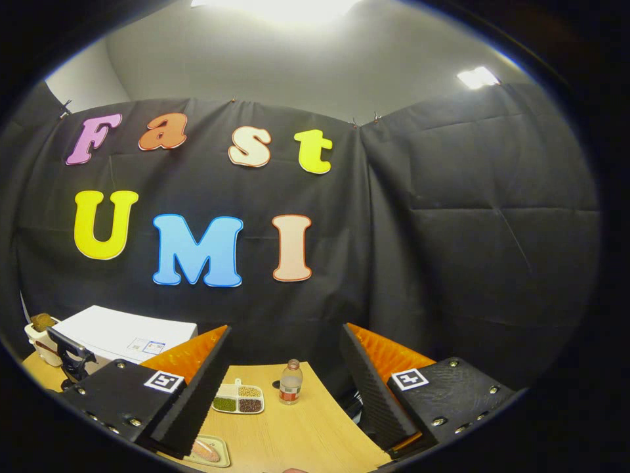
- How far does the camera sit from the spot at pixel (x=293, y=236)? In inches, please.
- approximately 32.0 inches
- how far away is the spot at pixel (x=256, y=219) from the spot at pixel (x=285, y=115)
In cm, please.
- approximately 60.6 centimeters
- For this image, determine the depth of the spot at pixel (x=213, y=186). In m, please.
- approximately 0.695 meters
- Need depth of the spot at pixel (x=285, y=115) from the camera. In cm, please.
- approximately 85.6 centimeters
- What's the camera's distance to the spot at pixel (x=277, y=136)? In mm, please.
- approximately 825 millimeters
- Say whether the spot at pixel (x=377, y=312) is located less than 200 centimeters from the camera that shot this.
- yes
